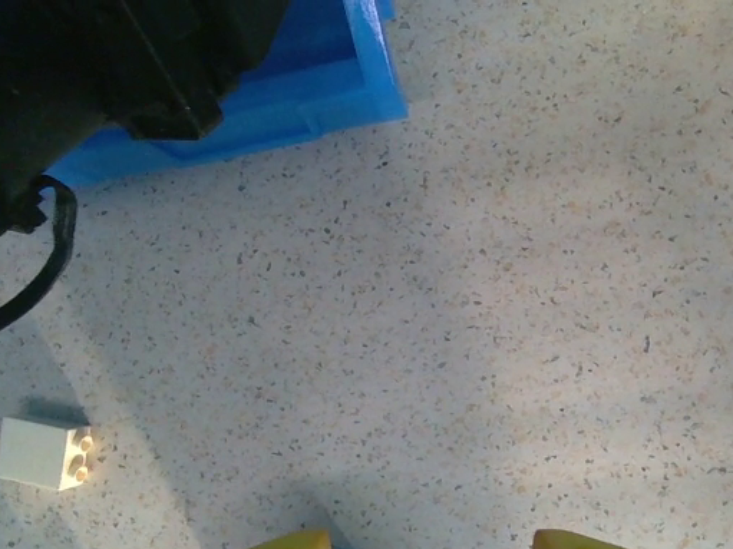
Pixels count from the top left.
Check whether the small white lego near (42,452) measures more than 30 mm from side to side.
Yes.

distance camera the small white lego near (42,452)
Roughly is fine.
281 mm.

